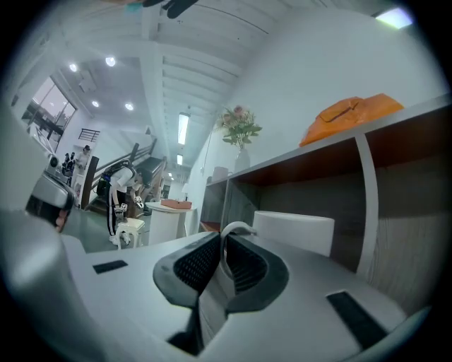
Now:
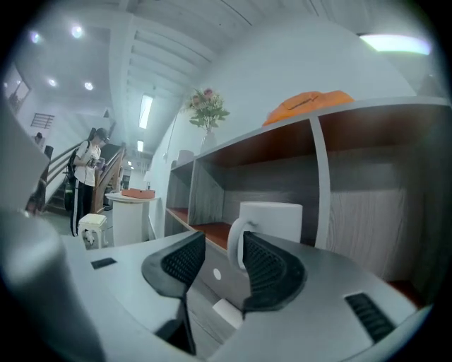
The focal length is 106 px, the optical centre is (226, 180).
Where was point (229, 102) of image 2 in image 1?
[262, 116]
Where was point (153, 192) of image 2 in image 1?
[190, 204]
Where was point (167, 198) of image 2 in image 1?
[202, 212]
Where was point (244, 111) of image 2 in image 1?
[277, 125]
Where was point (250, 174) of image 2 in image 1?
[287, 195]
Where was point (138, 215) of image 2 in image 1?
[174, 223]
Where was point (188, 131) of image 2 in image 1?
[222, 148]
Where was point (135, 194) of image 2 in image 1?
[172, 205]
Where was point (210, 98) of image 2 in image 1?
[241, 115]
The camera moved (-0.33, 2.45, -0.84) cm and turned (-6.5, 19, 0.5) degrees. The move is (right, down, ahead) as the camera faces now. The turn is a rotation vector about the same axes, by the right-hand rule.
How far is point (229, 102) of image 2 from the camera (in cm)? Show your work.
Match in image 1: (262, 116)
Lens distortion: too large to triangulate
Depth ~ 46.3 cm
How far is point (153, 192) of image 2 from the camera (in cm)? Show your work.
Match in image 1: (190, 204)
Lens distortion: too large to triangulate
Depth ~ 104.0 cm
